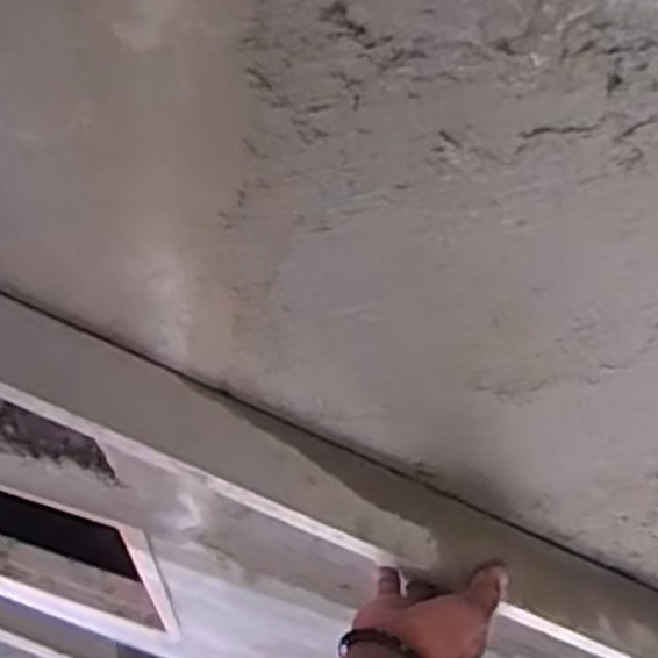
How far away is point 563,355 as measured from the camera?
45.9 cm

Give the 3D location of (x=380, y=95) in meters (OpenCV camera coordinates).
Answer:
(0.017, -0.080, 0.320)

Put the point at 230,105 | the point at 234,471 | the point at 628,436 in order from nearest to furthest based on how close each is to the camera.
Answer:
1. the point at 230,105
2. the point at 628,436
3. the point at 234,471

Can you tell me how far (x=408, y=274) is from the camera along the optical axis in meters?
0.428

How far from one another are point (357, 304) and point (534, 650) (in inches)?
31.73

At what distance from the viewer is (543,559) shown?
28.20 inches

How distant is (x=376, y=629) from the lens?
624 millimetres

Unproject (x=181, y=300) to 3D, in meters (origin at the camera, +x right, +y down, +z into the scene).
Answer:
(-0.084, -0.016, 0.519)

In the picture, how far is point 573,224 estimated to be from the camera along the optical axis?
1.193ft

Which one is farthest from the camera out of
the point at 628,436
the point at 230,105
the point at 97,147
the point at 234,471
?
the point at 234,471

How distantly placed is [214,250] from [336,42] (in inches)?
7.03

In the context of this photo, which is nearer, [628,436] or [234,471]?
[628,436]

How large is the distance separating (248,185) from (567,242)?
0.429ft

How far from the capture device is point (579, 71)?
29.1cm

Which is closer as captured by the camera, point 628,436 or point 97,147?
point 97,147

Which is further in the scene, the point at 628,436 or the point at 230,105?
the point at 628,436

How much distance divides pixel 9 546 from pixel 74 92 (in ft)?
8.034

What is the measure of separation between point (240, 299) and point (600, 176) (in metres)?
0.219

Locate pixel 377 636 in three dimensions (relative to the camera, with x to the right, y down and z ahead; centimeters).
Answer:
(2.9, 20.2, 62.0)

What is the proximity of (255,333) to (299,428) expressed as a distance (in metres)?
0.133

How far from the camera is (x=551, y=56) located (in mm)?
285

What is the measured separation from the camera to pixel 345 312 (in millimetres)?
478

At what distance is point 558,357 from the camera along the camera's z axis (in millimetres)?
463
